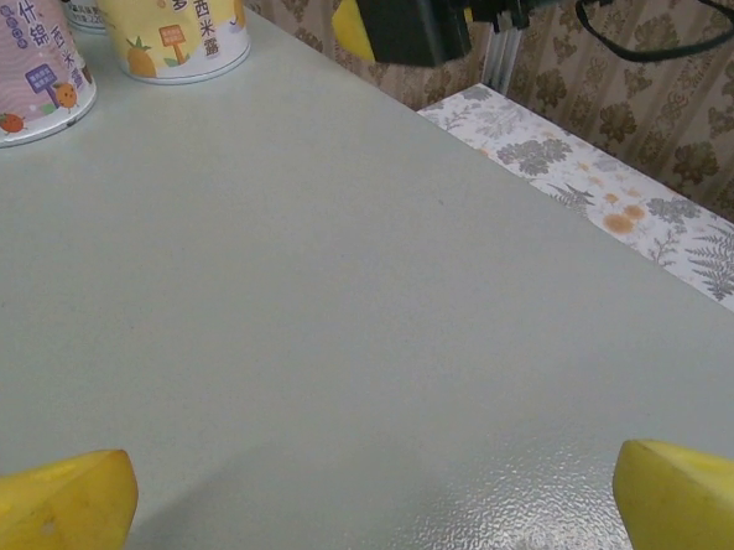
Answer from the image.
(1) Would the hand remain short of the yellow can at (175,39) following a 40 cm forward move along its axis?
Solution: No.
(2) In this image, how far are the gripper's fingertips from the pink can at (20,69)?
Solution: 22.6 cm.
(3) how much sideways and how much vertical for the gripper to target the yellow can at (175,39)
Solution: Left by 9.6 cm, up by 8.2 cm.
